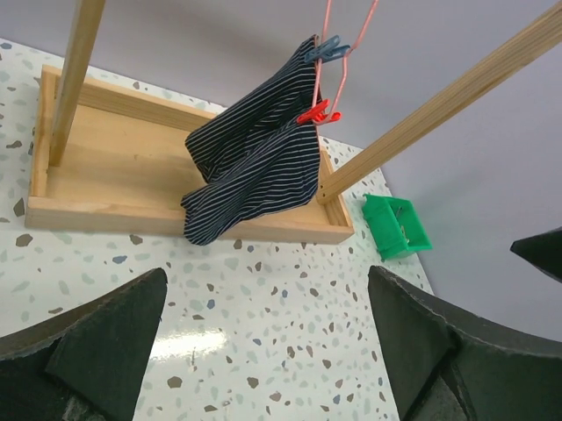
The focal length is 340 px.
Of the two, the blue clip at (327, 51) and the small green bin at (395, 226), the one nearest the camera is the blue clip.
Taking depth into account, the small green bin at (395, 226) and pixel (68, 404) are 793 millimetres apart.
Pixel (118, 365) appears at a camera distance of 103 millimetres.
The straight-line distance between pixel (118, 365) and the blue clip at (327, 51) is 376 millimetres.
Depth-wise, of pixel (204, 214) and pixel (63, 348), the nearer is pixel (63, 348).
